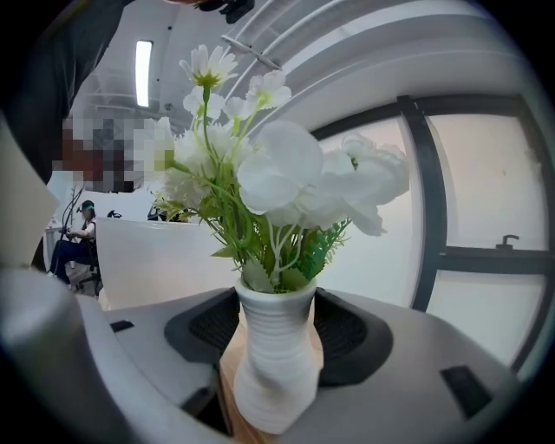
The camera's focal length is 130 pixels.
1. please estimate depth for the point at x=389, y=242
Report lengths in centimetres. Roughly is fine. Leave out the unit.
57
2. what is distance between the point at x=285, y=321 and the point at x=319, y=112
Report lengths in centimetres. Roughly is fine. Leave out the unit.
107
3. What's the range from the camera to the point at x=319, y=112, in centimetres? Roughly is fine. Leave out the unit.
71
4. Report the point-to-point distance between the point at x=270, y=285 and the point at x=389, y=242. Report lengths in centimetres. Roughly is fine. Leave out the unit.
77
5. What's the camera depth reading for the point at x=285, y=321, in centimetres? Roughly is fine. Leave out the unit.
7
